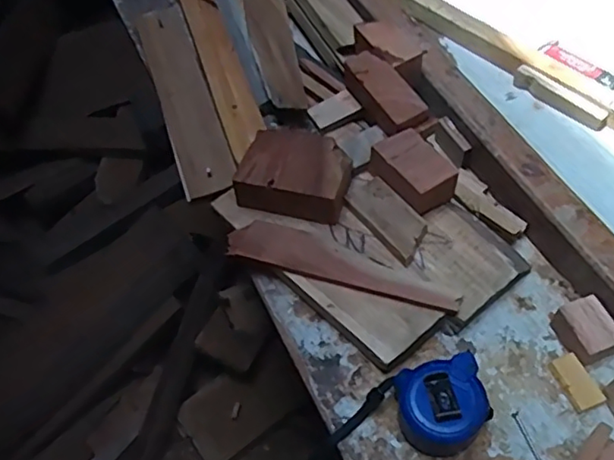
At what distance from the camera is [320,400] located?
1.454ft

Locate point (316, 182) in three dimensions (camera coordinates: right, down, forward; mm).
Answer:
(9, -38, 496)

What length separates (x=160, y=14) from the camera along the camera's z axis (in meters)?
0.701

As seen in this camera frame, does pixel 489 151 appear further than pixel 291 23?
No

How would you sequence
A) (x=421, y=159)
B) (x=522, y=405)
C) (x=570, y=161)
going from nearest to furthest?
(x=522, y=405) < (x=421, y=159) < (x=570, y=161)

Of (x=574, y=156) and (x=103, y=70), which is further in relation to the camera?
(x=103, y=70)

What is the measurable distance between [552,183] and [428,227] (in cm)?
10.5

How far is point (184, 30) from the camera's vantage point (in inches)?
26.89

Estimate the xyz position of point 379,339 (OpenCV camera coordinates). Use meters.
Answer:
(0.056, 0.084, 0.448)

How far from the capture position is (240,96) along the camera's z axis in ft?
1.989

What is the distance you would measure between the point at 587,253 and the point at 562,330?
6.5 cm

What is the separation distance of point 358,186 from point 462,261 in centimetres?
11.4

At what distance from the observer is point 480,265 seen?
1.566ft

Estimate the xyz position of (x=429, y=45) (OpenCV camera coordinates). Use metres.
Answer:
(0.122, -0.181, 0.597)

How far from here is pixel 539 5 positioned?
702 mm

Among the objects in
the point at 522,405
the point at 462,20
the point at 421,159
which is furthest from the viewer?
the point at 462,20

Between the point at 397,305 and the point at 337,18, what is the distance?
1.037ft

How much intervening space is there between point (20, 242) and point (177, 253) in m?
0.434

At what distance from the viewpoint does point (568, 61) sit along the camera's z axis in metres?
0.626

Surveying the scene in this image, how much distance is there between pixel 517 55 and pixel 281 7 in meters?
0.259

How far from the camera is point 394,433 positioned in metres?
0.427

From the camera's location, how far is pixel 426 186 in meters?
0.486

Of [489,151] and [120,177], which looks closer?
[489,151]
